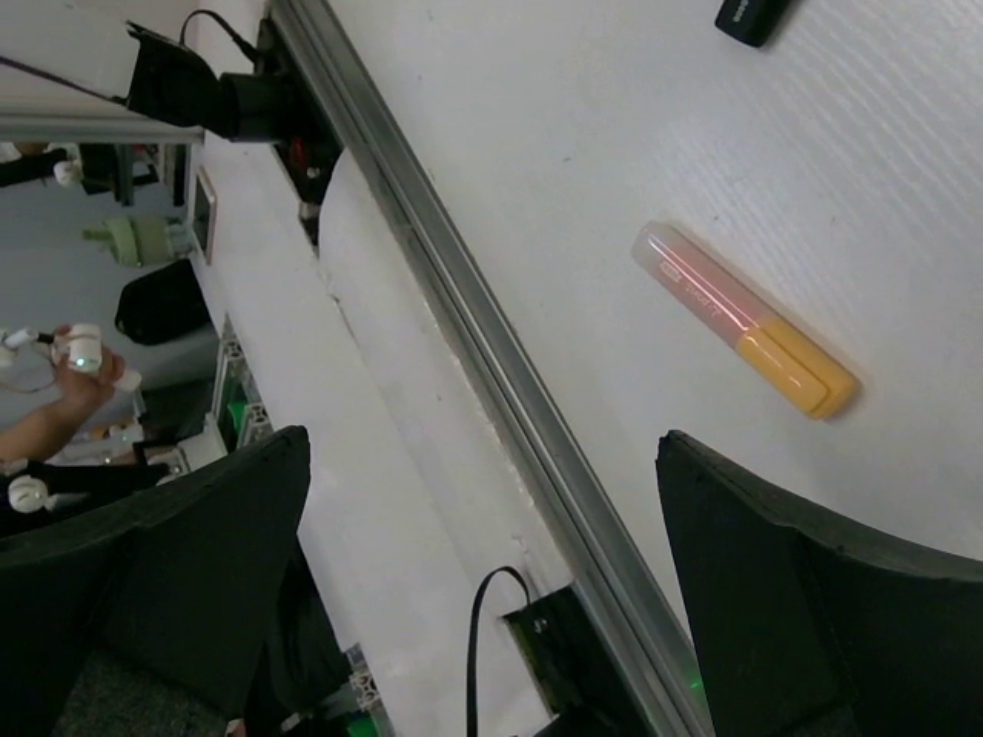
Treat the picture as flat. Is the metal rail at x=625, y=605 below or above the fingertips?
below
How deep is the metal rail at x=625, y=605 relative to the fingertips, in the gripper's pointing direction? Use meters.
0.047 m
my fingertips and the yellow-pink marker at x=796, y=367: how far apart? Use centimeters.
15.5 cm
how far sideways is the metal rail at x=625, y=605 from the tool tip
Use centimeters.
right by 8.2 cm
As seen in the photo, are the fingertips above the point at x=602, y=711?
yes
